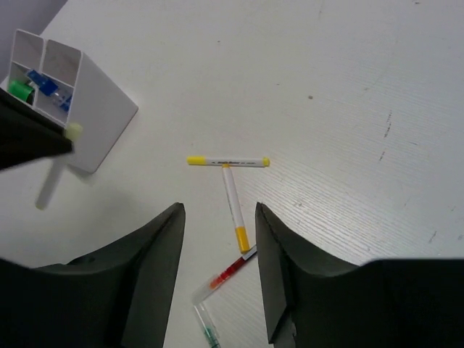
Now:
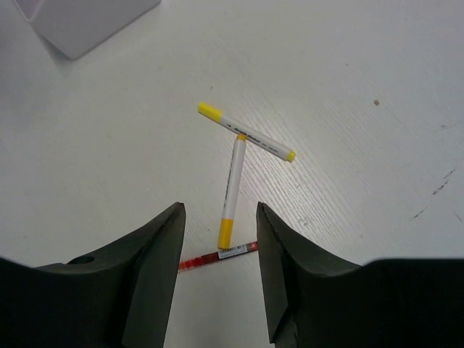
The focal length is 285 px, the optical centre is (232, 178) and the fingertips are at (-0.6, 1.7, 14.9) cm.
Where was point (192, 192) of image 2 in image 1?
[206, 220]
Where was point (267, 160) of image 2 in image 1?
[251, 173]
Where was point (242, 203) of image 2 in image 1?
[246, 212]
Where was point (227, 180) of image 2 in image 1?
[228, 200]
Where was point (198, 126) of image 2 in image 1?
[192, 174]
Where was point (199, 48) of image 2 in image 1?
[174, 124]
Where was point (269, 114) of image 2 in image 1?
[238, 142]
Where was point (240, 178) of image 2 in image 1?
[237, 195]
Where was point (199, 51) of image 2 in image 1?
[174, 125]
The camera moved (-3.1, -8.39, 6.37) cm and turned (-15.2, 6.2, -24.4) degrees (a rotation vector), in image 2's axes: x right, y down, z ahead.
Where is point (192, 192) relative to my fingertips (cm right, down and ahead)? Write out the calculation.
Match in image 1: (206, 220)
Lens distortion: small
Without the rotation = (206, 220) rotated by (15.2, -6.2, 24.4) degrees = (176, 125)
Parallax in y = 125 - 192 = -67 px
Pixels from centre = 125 - 178 = -53 px
Depth = (focal length × move down - pixels from centre × move ahead) / parallax = (285 × (-8.39) - (-53) × 6.37) / (-67) = (-2391.15 - (-337.61)) / (-67) = -2053.54 / (-67) = 30.6 cm
Right of the camera = (x - centre x) × depth / focal length = (192 - 232) × 30.6 / 285 = -4.3 cm
Down from the camera = (y - centre y) × depth / focal length = (192 - 178) × 30.6 / 285 = 1.5 cm
From the fingertips = (right, down, depth) - fingertips = (-4.3, 1.5, 30.6) - (-0.6, 1.7, 14.9) = (-3.7, -0.2, 15.7) cm
Is that point where the fingertips would close? no
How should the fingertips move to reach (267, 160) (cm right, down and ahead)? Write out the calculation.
Match in image 1: (251, 173)
Lens distortion: small
Without the rotation = (251, 173) rotated by (15.2, -6.2, 24.4) degrees = (238, 100)
Parallax in y = 100 - 160 = -60 px
Pixels from centre = 100 - 178 = -78 px
Depth = (focal length × move down - pixels from centre × move ahead) / parallax = (285 × (-8.39) - (-78) × 6.37) / (-60) = (-2391.15 - (-496.86)) / (-60) = -1894.29 / (-60) = 31.6 cm
Right of the camera = (x - centre x) × depth / focal length = (267 - 232) × 31.6 / 285 = 3.9 cm
Down from the camera = (y - centre y) × depth / focal length = (160 - 178) × 31.6 / 285 = -2.0 cm
From the fingertips = (right, down, depth) - fingertips = (3.9, -2.0, 31.6) - (-0.6, 1.7, 14.9) = (4.5, -3.7, 16.7) cm
Is that point where the fingertips would close? no
